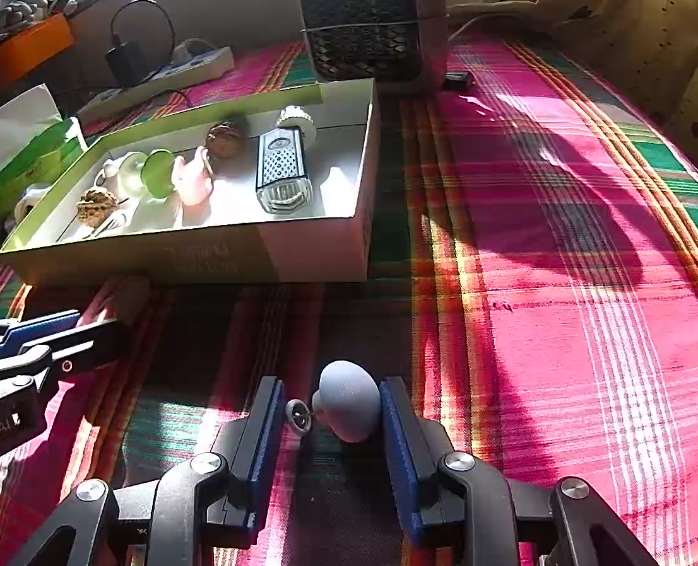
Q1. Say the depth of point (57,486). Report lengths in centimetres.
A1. 11.4 cm

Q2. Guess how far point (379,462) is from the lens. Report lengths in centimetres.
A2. 11.3 cm

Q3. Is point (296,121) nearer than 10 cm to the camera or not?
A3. nope

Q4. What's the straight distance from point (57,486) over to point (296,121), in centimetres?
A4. 23.5 cm

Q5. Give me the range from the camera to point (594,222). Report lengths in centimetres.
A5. 16.5 cm

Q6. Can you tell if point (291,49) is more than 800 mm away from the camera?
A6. nope

